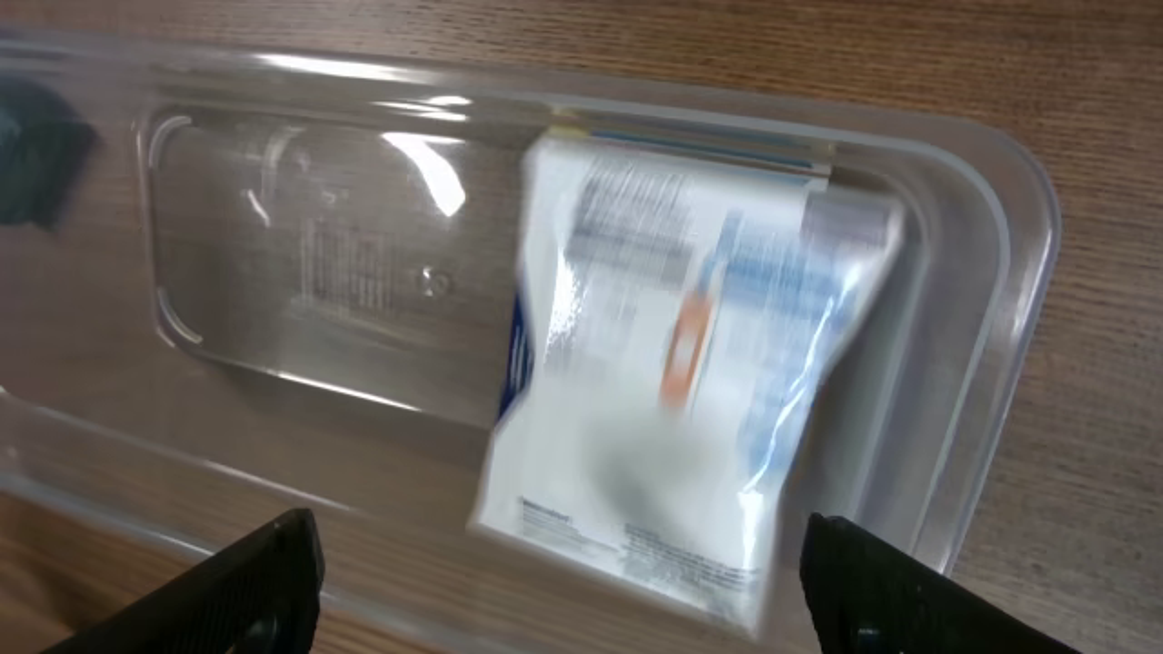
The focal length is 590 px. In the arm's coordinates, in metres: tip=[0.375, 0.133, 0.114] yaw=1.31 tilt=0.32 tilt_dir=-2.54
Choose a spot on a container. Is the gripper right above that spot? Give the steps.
Container: at (257, 297)
Where the gripper would land: (626, 425)
Offset right in the image ≈ -0.179 m
Offset up in the image ≈ 0.008 m
Image right, in the arm's axes = (cos(yaw), sin(yaw)) = (cos(1.31), sin(1.31)) = (0.258, 0.966)
Image up, in the arm's axes = (-sin(yaw), cos(yaw)) = (-0.966, 0.258)
Move = offset right × image right + offset up × image up = -0.179 × (0.258, 0.966) + 0.008 × (-0.966, 0.258) = (-0.054, -0.171) m
Target = tip + move = (0.375, 0.133) + (-0.054, -0.171) = (0.321, -0.038) m
Length of the move = √((-0.054)² + (-0.171)²) = 0.179 m
Lined up (within 0.02 m)? 0.179 ≥ 0.02, so no
